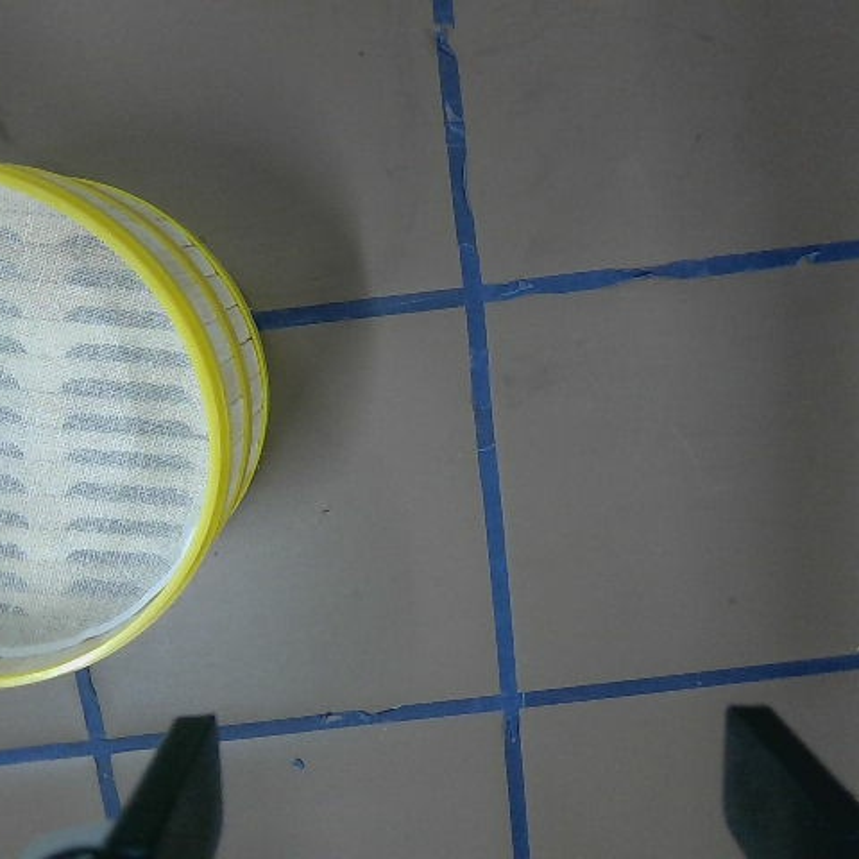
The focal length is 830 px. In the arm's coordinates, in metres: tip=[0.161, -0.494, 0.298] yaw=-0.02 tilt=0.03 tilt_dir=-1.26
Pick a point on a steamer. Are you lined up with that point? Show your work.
Steamer: pixel (231, 385)
Going straight down, the gripper lands at: (421, 456)
Error right in the image ~ -0.082 m
Error up in the image ~ 0.050 m
Image right, in the arm's axes = (cos(yaw), sin(yaw)) = (cos(-0.02), sin(-0.02)) = (1.000, -0.020)
Image up, in the arm's axes = (-sin(yaw), cos(yaw)) = (0.020, 1.000)
Move = error right * image right + error up * image up = -0.082 * (1.000, -0.020) + 0.050 * (0.020, 1.000) = (-0.081, 0.052) m
New position = tip + move = (0.161, -0.494) + (-0.081, 0.052) = (0.080, -0.442) m
Length of the move = sqrt((-0.081)**2 + 0.052**2) = 0.096 m
Lined up (within 0.02 m)? 0.096 >= 0.02, so no
